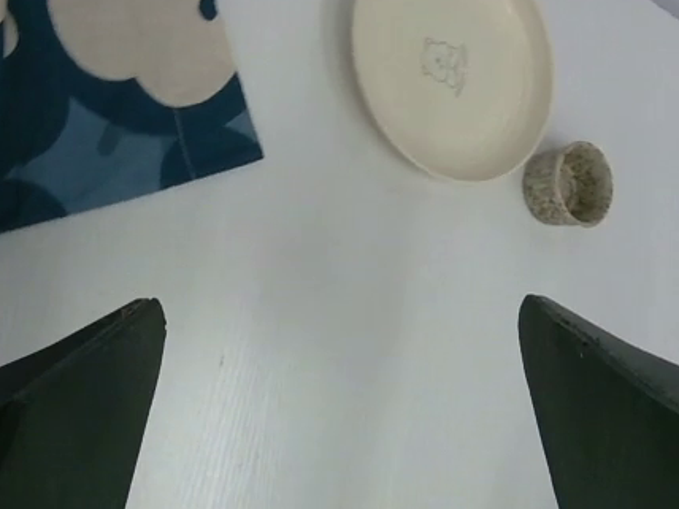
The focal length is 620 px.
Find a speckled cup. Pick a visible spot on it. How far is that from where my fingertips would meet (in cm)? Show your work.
Where the fingertips would meet: pixel (338, 310), depth ≈ 14.9 cm
Speckled cup: pixel (568, 181), depth ≈ 55.3 cm
Forward = object depth - fingertip depth = 55.3 - 14.9 = 40.4 cm
Right of the fingertips ≈ 20.8 cm
Down from the fingertips ≈ -6.3 cm
Straight-line distance = √(forward² + right² + down²) = √(40.4² + 20.8² + (-6.3)²) = 45.9 cm
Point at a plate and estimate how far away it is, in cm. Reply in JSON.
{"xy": [451, 51], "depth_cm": 49.9}
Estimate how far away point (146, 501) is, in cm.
36.0
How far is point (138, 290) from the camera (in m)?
0.365
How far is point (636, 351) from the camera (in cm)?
10.5
